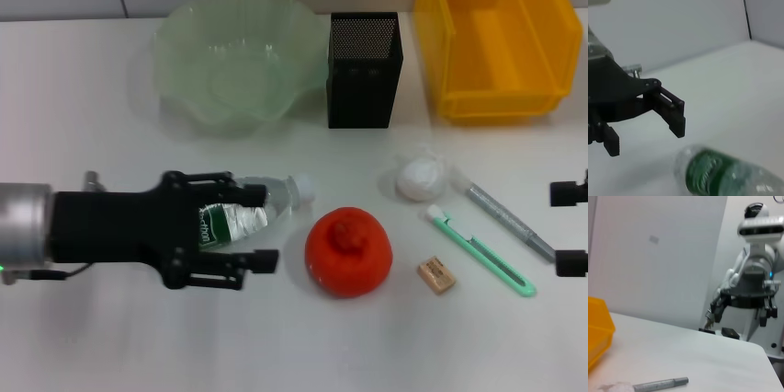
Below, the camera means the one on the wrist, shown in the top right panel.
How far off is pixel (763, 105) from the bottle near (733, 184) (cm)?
28.8

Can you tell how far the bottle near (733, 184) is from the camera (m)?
0.469

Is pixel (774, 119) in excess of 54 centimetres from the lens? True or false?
true

